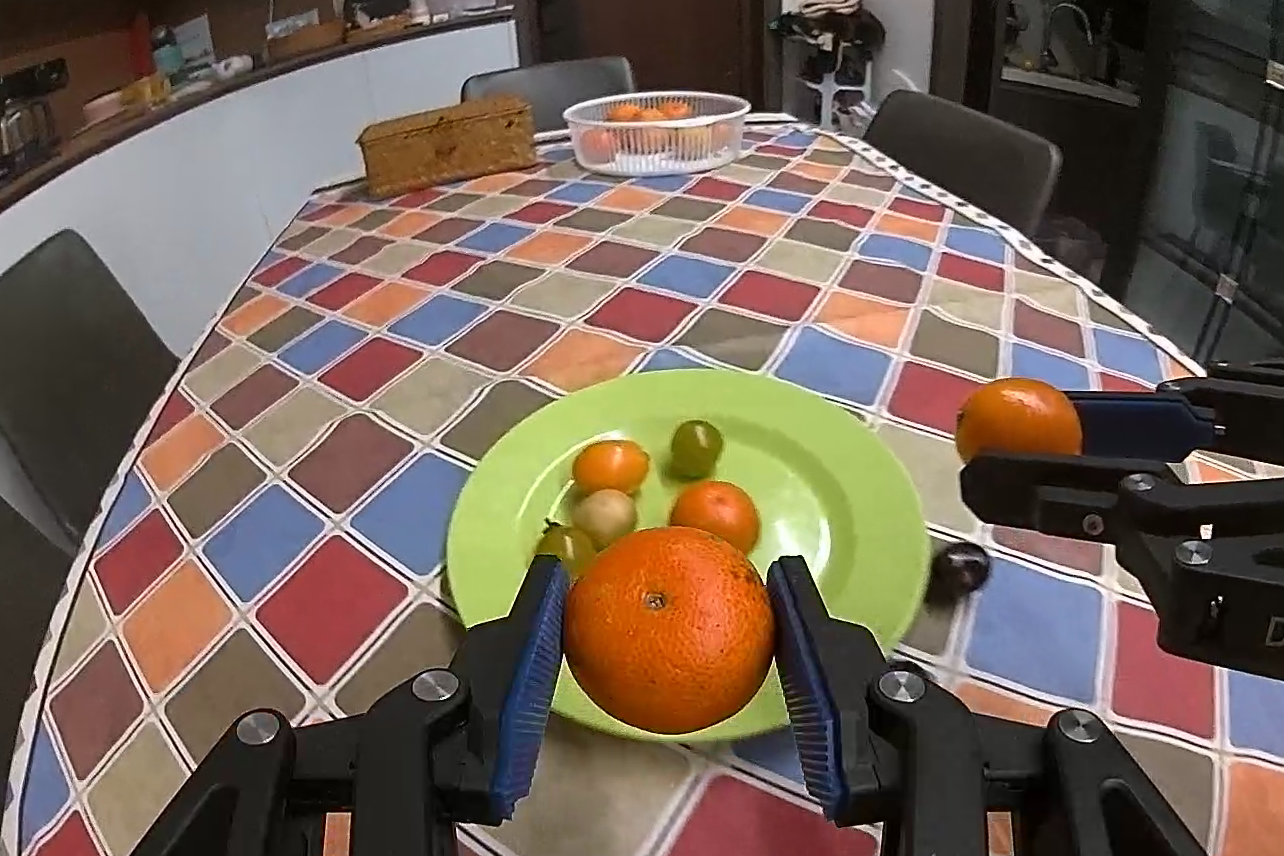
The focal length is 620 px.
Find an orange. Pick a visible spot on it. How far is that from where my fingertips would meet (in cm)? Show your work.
Where the fingertips would meet: pixel (666, 575), depth ~ 13.1 cm
Orange: pixel (665, 621), depth ~ 9.9 cm
Forward = object depth - fingertip depth = 9.9 - 13.1 = -3.2 cm
Right of the fingertips ~ 0.0 cm
Down from the fingertips ~ 0.0 cm
Distance = sqrt(forward**2 + right**2 + down**2) = sqrt((-3.2)**2 + 0.0**2 + 0.0**2) = 3.2 cm
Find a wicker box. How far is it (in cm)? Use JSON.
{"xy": [471, 138], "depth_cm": 75.9}
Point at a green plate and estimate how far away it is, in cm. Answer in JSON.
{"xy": [832, 495], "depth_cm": 29.0}
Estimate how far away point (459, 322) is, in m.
0.46
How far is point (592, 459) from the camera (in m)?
0.28
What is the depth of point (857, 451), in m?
0.30
